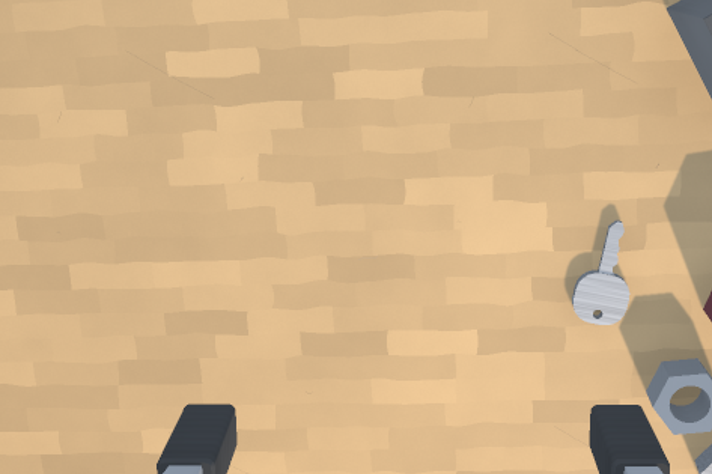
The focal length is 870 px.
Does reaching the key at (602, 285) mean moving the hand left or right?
For the key at (602, 285), it's right.
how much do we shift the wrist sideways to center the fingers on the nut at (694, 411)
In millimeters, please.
From here, 116 mm to the right.
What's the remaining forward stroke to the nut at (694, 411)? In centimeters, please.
Something like 19.2 cm.
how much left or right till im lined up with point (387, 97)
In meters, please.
About 0.010 m to the left, I think.
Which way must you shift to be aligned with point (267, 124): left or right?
Hmm, left.
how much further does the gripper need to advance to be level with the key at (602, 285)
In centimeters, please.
Still 19.7 cm.
